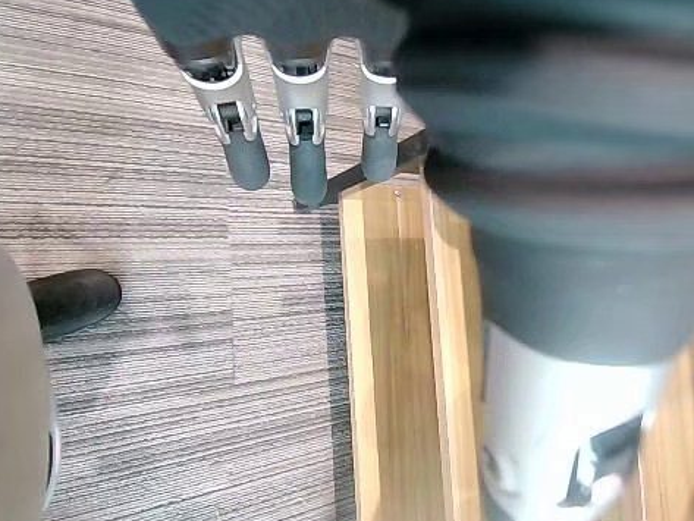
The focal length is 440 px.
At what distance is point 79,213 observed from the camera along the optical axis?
487mm

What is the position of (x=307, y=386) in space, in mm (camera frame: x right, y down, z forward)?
(-56, 176, 622)

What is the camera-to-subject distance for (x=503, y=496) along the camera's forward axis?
82 mm

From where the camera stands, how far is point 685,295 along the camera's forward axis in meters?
0.057

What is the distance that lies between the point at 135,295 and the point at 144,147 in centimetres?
17.9

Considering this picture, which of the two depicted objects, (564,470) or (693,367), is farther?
(693,367)

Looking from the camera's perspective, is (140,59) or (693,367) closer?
(693,367)

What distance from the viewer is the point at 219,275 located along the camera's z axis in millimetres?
564

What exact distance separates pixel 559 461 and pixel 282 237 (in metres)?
0.559

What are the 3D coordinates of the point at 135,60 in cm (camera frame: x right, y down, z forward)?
(-25.8, -24.4, 52.5)

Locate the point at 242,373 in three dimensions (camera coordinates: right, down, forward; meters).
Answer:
(-0.136, 0.147, 0.574)

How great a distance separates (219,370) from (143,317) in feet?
0.378

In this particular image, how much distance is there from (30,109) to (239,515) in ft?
1.771

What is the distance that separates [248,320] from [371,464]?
23.8cm

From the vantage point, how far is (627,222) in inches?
2.09

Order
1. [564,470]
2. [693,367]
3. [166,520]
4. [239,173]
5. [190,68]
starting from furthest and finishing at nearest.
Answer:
1. [166,520]
2. [693,367]
3. [239,173]
4. [190,68]
5. [564,470]

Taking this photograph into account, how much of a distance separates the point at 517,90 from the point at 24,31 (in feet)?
1.989

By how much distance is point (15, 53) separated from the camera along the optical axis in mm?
462

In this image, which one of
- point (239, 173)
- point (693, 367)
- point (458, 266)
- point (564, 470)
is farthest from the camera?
point (458, 266)

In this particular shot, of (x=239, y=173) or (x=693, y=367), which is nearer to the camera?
(x=239, y=173)

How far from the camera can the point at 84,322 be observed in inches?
17.88

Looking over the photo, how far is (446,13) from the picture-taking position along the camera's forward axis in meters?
0.052

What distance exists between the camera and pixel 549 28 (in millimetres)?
47
